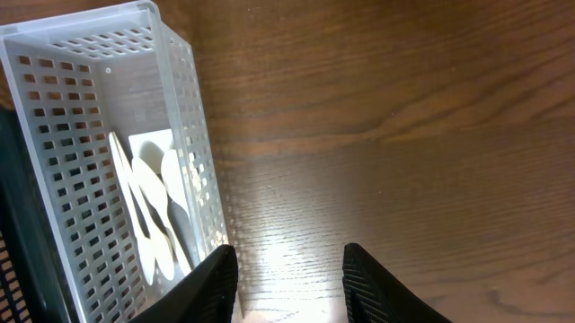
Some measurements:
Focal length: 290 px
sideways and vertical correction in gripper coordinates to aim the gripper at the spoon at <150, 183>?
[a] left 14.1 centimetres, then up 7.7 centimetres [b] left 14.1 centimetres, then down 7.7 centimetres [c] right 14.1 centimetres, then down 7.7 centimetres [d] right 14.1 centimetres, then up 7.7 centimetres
b
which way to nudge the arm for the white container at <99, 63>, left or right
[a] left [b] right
a
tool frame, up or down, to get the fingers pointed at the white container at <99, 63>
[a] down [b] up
b
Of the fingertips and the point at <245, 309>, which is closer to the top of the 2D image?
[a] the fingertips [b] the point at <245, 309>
a
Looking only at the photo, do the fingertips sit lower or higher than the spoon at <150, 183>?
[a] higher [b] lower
b
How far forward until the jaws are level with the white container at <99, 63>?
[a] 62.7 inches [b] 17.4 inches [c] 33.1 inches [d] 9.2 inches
d
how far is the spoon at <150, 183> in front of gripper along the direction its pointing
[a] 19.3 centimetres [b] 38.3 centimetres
a
